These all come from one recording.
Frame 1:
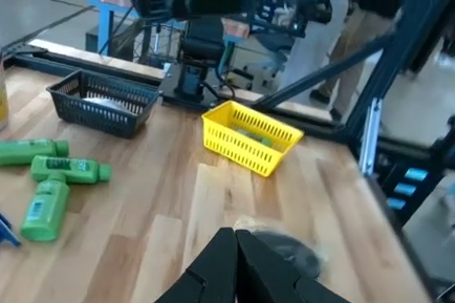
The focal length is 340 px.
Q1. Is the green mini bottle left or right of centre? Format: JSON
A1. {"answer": "left"}

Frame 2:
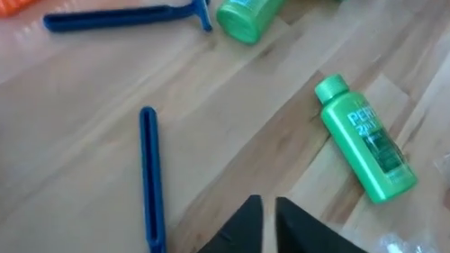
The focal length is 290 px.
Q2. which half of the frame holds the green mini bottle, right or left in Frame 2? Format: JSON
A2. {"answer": "right"}

